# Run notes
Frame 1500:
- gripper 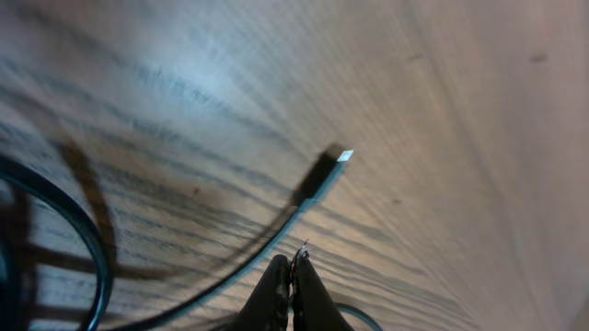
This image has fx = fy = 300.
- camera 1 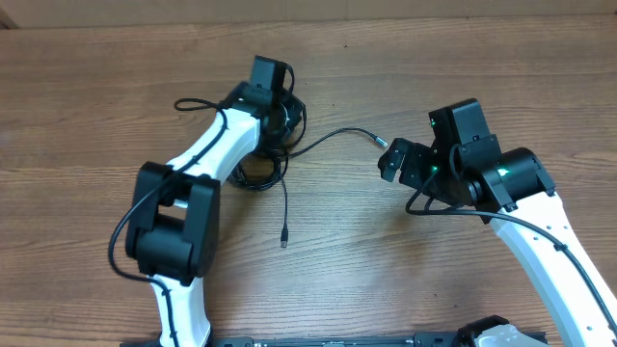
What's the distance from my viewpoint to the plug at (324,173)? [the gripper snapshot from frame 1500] I'd estimate 15.0 cm.
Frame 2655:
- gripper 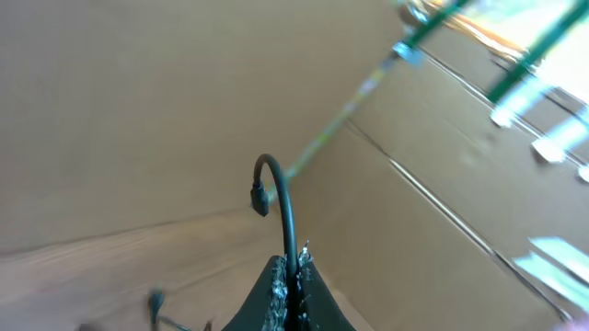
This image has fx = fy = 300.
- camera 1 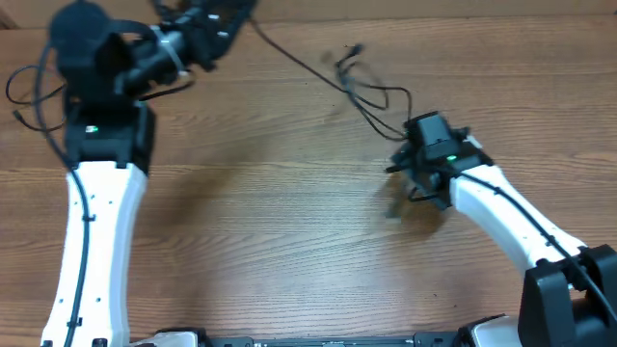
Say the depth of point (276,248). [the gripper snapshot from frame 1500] Depth: 14.9 cm.
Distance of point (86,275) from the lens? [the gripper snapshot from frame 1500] About 10.7 cm.
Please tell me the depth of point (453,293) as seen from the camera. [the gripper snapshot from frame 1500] 27.7 cm, roughly.
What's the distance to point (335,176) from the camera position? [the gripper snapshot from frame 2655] Approximately 104.1 cm.
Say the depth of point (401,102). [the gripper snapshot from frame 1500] Its depth is about 16.4 cm.
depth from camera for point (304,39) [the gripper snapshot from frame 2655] I'd estimate 60.7 cm.
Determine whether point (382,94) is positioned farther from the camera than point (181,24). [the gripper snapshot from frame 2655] Yes.
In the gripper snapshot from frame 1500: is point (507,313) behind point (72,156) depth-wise Yes.
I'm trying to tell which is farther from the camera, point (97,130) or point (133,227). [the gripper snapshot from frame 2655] Point (133,227) is deeper.
